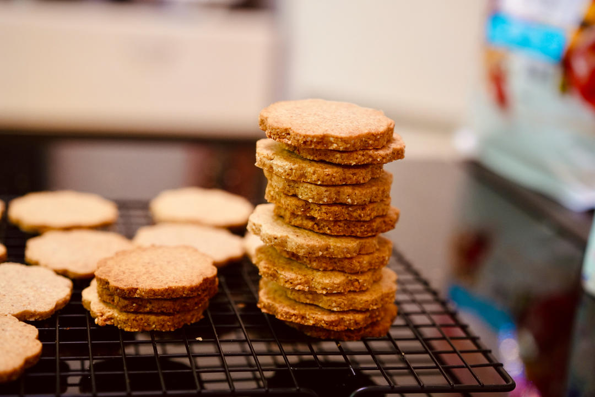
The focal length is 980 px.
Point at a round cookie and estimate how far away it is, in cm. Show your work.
Position in the image: (326, 124)
Edge pixels: (259, 119), (391, 130)
Apparent size = √((391 − 259)² + (130 − 119)²) = 132 px
True size ≈ 5.9 cm
Distance = focal length × true size / apparent size = 980 × 5.9 / 132 = 43.8 cm
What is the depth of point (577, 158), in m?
0.630
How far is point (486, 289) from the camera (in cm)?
52.2
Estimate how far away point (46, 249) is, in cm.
49.9
